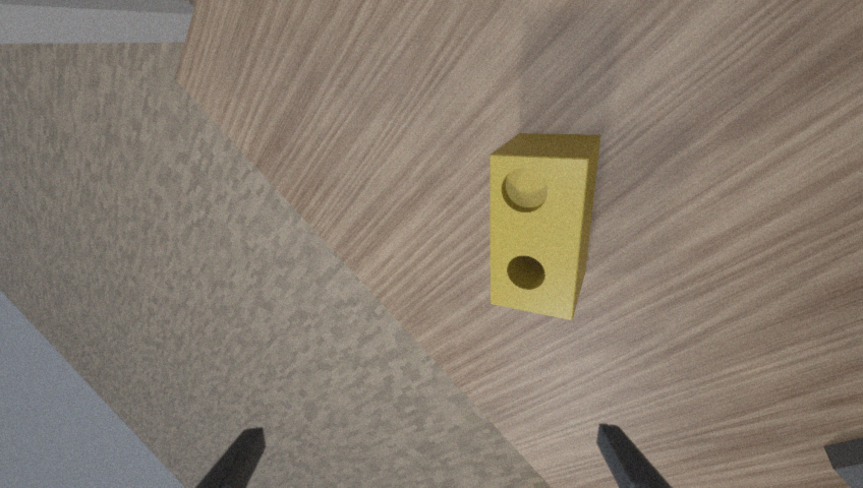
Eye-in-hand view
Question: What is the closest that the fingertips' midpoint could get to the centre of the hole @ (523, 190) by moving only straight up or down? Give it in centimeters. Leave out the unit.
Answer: 3.0

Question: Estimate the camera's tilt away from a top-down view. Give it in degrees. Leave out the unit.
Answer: 36

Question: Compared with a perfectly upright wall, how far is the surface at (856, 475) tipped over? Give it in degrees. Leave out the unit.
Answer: 90

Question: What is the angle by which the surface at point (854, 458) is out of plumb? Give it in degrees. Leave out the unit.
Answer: 0

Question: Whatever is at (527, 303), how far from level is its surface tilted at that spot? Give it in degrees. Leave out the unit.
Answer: 0

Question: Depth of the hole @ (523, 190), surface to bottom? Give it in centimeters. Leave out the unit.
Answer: 0.7

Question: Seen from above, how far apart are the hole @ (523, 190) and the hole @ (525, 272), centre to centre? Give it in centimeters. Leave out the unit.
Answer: 4.4

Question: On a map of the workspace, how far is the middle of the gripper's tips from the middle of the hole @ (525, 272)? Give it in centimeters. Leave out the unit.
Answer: 1.5

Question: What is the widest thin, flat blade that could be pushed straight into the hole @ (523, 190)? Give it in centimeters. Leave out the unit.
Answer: 2.2

